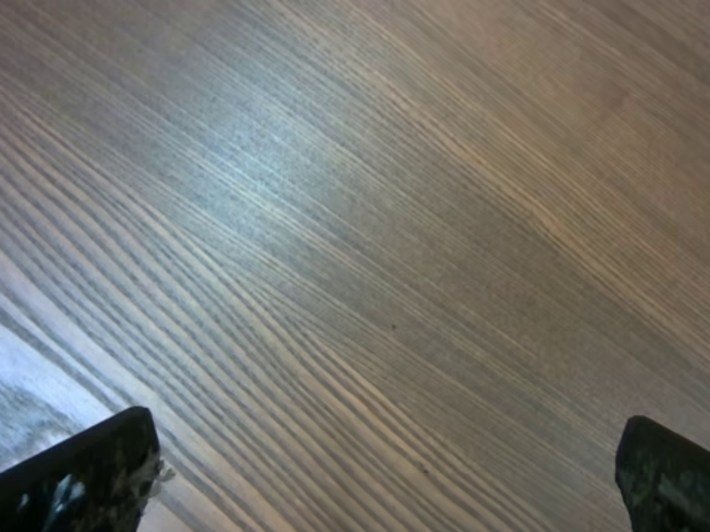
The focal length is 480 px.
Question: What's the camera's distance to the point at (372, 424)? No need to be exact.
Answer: The camera is 25 cm from the point at (372, 424).

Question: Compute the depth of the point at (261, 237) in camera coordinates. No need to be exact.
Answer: It's 26 cm away.

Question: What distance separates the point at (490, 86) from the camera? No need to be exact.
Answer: Roughly 27 cm.

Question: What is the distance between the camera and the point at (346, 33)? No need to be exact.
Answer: Maybe 27 cm.

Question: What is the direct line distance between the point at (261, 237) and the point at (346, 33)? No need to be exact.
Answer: About 13 cm.

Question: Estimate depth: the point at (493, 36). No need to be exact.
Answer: 27 cm, roughly.

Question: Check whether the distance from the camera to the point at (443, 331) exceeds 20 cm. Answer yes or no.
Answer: yes

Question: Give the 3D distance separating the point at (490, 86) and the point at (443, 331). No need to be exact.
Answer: I get 14 cm.

